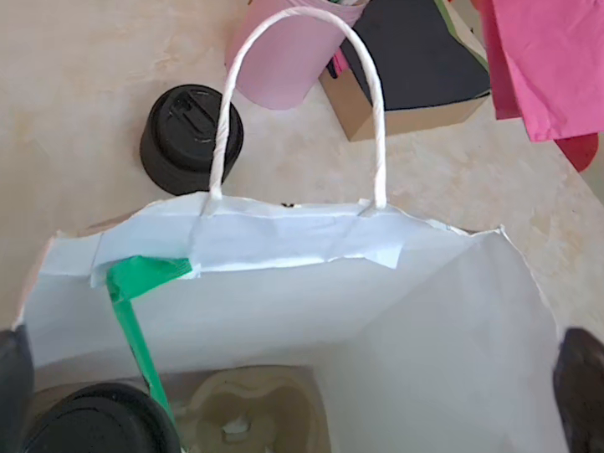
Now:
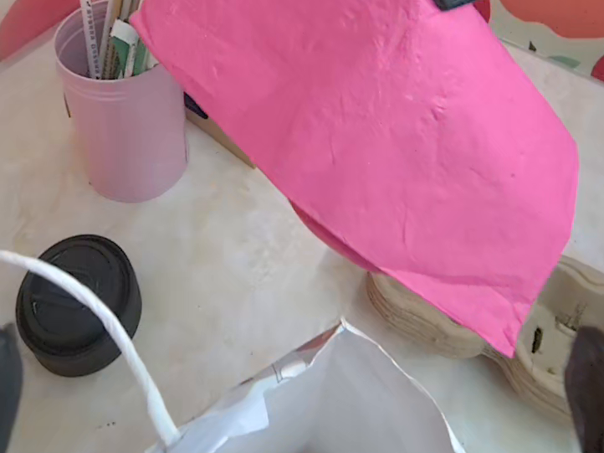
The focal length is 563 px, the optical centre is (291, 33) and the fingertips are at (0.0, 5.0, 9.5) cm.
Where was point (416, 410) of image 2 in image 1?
[524, 326]
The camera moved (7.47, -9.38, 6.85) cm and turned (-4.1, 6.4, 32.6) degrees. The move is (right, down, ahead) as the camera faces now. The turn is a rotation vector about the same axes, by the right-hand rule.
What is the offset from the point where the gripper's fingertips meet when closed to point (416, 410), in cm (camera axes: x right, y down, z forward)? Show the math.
In image 1: (524, 326)
Lens distortion: small
With the camera's turn undone = (524, 326) rotated by (4.1, -6.4, -32.6) degrees = (551, 125)
Shift in y = 125 - 410 = -285 px
Pixels from centre = 125 - 33 = 92 px
Depth = (focal length × move down - pixels from centre × move ahead) / shift = (563 × (-9.38) - 92 × 6.85) / (-285) = (-5280.94 - 630.2) / (-285) = -5911.14 / (-285) = 20.7 cm
Right of the camera ≈ 4.6 cm
Down from the camera ≈ 13.0 cm
Offset = (right, down, depth) - fingertips = (4.6, 13.0, 20.7) - (0.0, 5.0, 9.5) = (4.6, 8.0, 11.2) cm
Between the fingers? no
